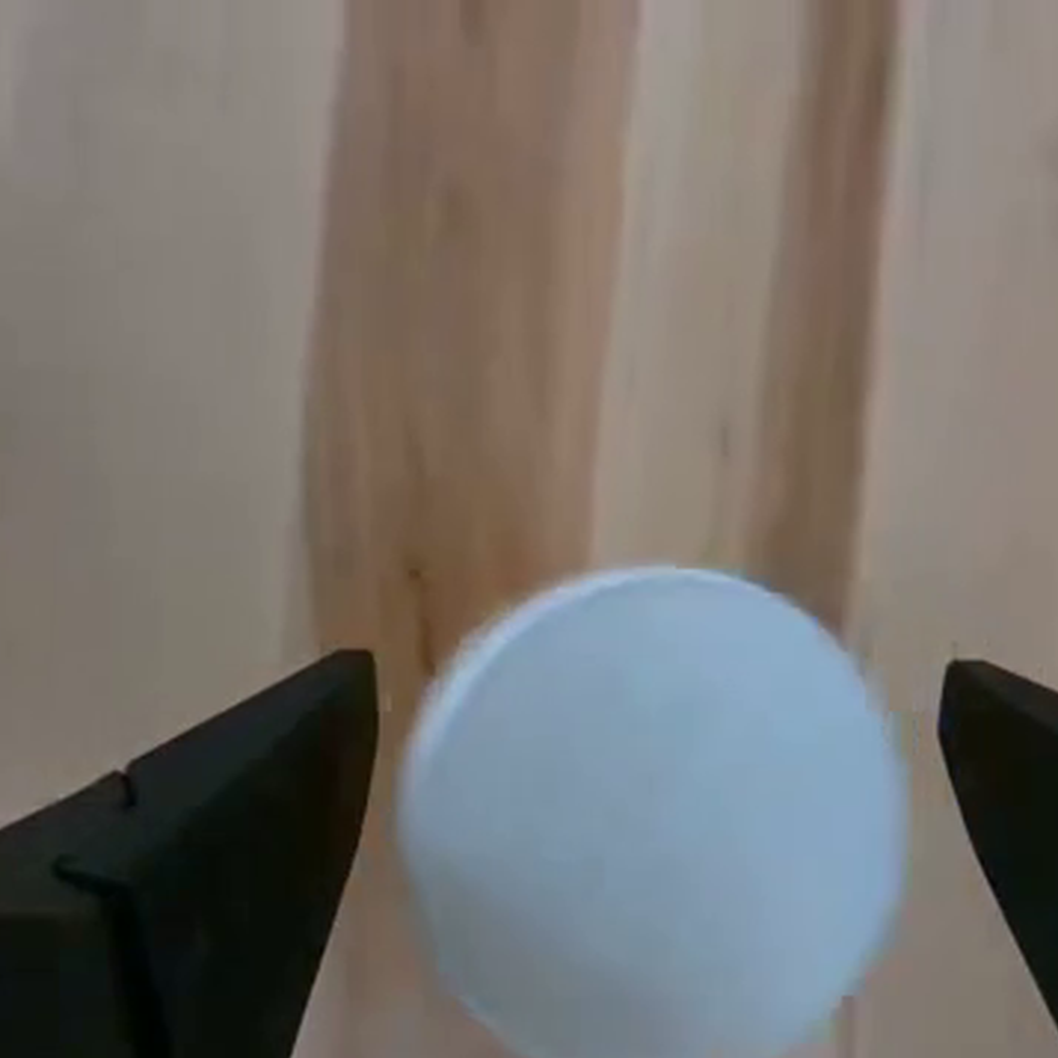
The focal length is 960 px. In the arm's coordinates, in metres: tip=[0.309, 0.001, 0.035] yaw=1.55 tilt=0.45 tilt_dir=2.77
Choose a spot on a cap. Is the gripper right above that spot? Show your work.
Cap: pixel (653, 801)
Where the gripper would land: (675, 710)
Error right in the picture ≈ -0.009 m
Error up in the picture ≈ -0.005 m
Picture right, in the arm's axes = (cos(yaw), sin(yaw)) = (cos(1.55), sin(1.55)) = (0.021, 1.000)
Picture up, in the arm's axes = (-sin(yaw), cos(yaw)) = (-1.000, 0.021)
Move = error right × picture right + error up × picture up = -0.009 × (0.021, 1.000) + (-0.005) × (-1.000, 0.021) = (0.005, -0.009) m
Goal = tip + move = (0.309, 0.001) + (0.005, -0.009) = (0.314, -0.008) m
Length of the move = √(0.005² + (-0.009)²) = 0.010 m
Lined up (within 0.02 m)? 0.010 < 0.02, so yes
